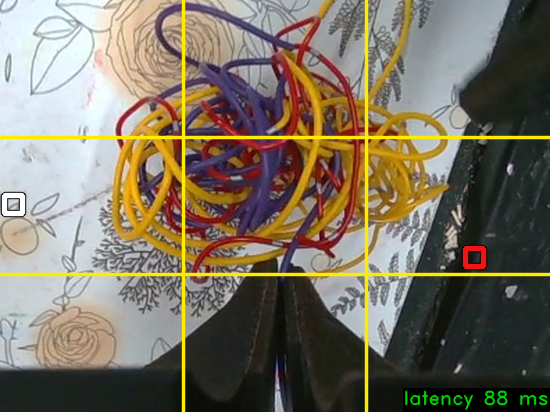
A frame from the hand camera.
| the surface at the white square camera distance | 6.8 inches. |
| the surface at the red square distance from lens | 8.7 inches. |
